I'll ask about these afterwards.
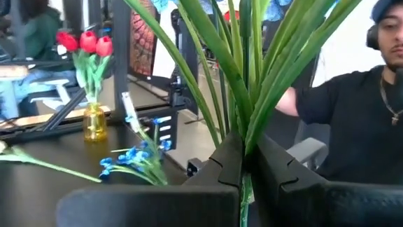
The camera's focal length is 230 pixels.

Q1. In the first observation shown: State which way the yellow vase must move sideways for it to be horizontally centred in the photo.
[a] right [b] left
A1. a

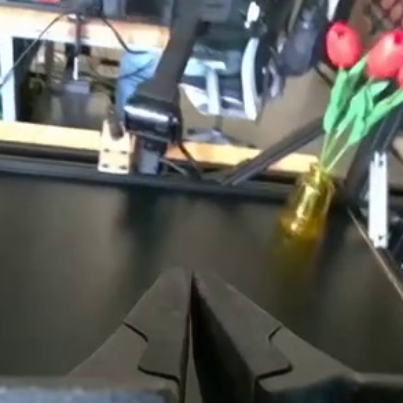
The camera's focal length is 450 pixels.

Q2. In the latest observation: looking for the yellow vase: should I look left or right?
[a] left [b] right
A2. b

